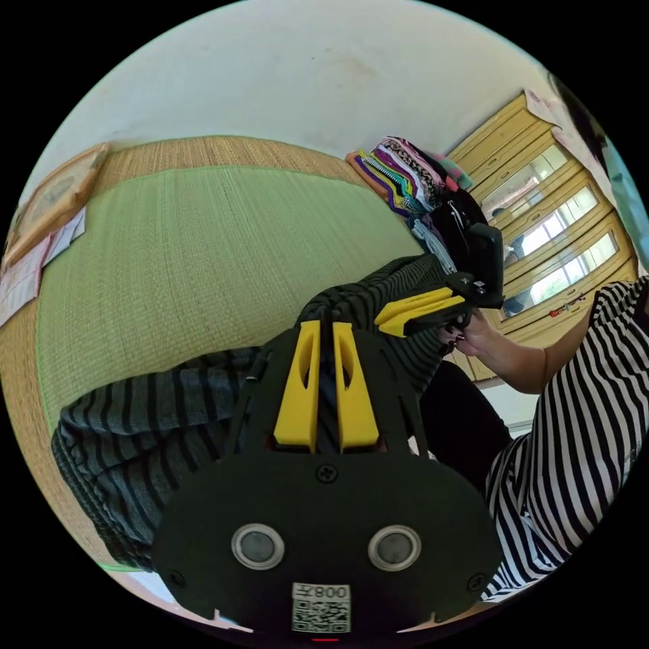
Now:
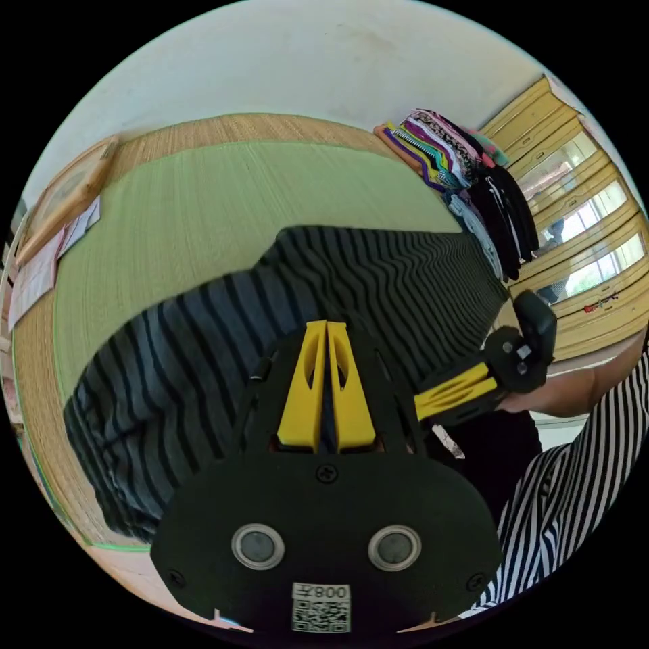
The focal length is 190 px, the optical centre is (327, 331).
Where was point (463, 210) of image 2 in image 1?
[425, 233]
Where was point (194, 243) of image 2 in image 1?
[173, 266]
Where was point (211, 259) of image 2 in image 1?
[189, 283]
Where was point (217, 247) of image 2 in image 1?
[194, 271]
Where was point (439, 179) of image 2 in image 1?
[403, 205]
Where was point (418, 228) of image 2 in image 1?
[381, 253]
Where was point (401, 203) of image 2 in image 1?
[366, 230]
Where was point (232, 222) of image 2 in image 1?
[209, 248]
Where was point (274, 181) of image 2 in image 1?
[249, 209]
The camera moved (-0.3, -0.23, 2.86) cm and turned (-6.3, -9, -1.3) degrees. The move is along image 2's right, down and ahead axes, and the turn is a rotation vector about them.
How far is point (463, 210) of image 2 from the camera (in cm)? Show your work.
In image 1: (425, 233)
Lens distortion: too large to triangulate
Estimated depth ≈ 58.8 cm
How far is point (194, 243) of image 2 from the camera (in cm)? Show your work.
In image 1: (173, 266)
Lens distortion: too large to triangulate
Estimated depth ≈ 23.6 cm
